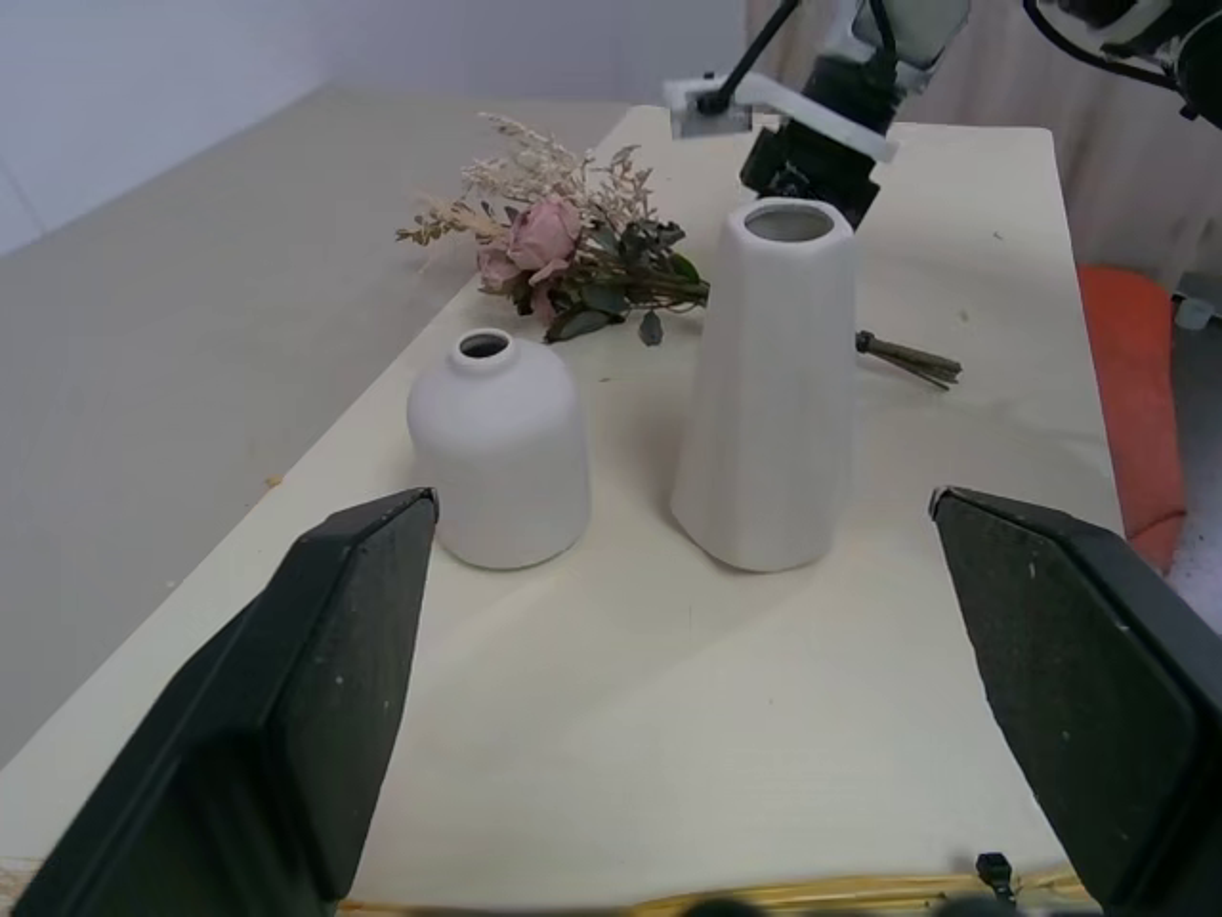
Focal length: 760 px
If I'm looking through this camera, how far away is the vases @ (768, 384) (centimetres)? I'd estimate 26.3 centimetres.
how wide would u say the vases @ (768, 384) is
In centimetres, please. Best guess: 5.8 centimetres.
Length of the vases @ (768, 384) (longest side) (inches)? 5.7 inches end to end.
